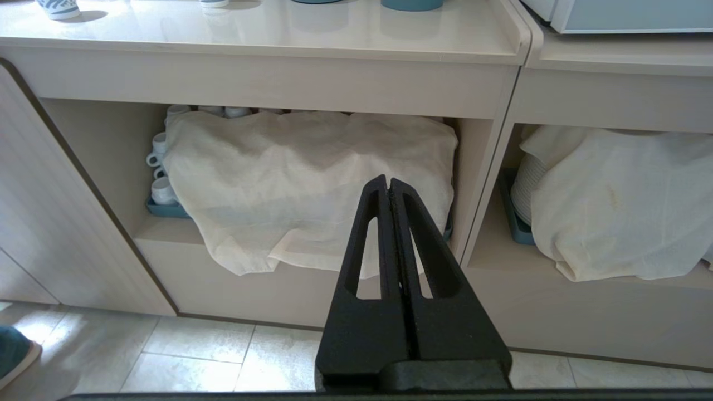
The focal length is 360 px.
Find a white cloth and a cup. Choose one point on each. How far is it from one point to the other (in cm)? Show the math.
White cloth: at (270, 171), depth ≈ 85.3 cm
Cup: at (162, 190), depth ≈ 93.4 cm
Gap across the image ≈ 30.6 cm
Depth gap = 93.4 - 85.3 = 8.1 cm
Straight-line distance = sqrt(gap across the image^2 + depth gap^2) = sqrt(30.6^2 + 8.1^2) = 31.7 cm
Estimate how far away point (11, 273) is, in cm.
109.0
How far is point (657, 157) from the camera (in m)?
0.707
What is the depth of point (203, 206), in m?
0.896
